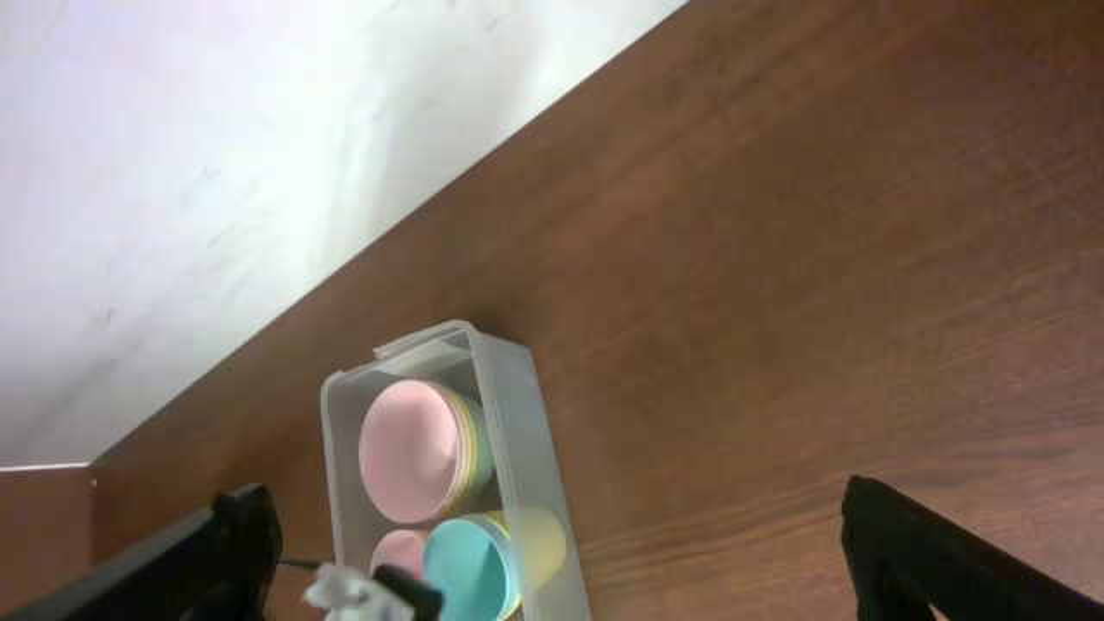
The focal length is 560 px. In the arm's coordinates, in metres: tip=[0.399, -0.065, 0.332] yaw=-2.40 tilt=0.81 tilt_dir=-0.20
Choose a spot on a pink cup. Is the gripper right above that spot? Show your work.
Pink cup: at (411, 464)
Where the gripper would land: (811, 447)
Gap right in the picture ≈ -0.319 m
Gap up in the picture ≈ -0.022 m
Picture right, in the arm's axes = (cos(yaw), sin(yaw)) = (cos(-2.40), sin(-2.40)) = (-0.737, -0.675)
Picture up, in the arm's axes = (-sin(yaw), cos(yaw)) = (0.675, -0.737)
Move = gap right · picture right + gap up · picture up = -0.319 · (-0.737, -0.675) + (-0.022) · (0.675, -0.737) = (0.220, 0.232) m
Target = tip + move = (0.399, -0.065) + (0.220, 0.232) = (0.619, 0.167) m
Length of the move = √(0.220² + 0.232²) = 0.320 m
Lined up (within 0.02 m)? 0.320 ≥ 0.02, so no
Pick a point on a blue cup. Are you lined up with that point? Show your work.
Blue cup: at (470, 563)
Where the gripper would land: (811, 447)
Gap right in the picture ≈ -0.217 m
Gap up in the picture ≈ -0.083 m
Picture right, in the arm's axes = (cos(yaw), sin(yaw)) = (cos(-2.40), sin(-2.40)) = (-0.737, -0.675)
Picture up, in the arm's axes = (-sin(yaw), cos(yaw)) = (0.675, -0.737)
Move = gap right · picture right + gap up · picture up = -0.217 · (-0.737, -0.675) + (-0.083) · (0.675, -0.737) = (0.104, 0.208) m
Target = tip + move = (0.399, -0.065) + (0.104, 0.208) = (0.503, 0.143) m
Length of the move = √(0.104² + 0.208²) = 0.233 m
Lined up (within 0.02 m)? 0.233 ≥ 0.02, so no
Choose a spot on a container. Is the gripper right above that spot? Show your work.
Container: at (445, 354)
Where the gripper would land: (811, 447)
Gap right in the picture ≈ -0.282 m
Gap up in the picture ≈ 0.074 m
Picture right, in the arm's axes = (cos(yaw), sin(yaw)) = (cos(-2.40), sin(-2.40)) = (-0.737, -0.675)
Picture up, in the arm's axes = (-sin(yaw), cos(yaw)) = (0.675, -0.737)
Move = gap right · picture right + gap up · picture up = -0.282 · (-0.737, -0.675) + 0.074 · (0.675, -0.737) = (0.258, 0.136) m
Target = tip + move = (0.399, -0.065) + (0.258, 0.136) = (0.657, 0.071) m
Length of the move = √(0.258² + 0.136²) = 0.292 m
Lined up (within 0.02 m)? 0.292 ≥ 0.02, so no
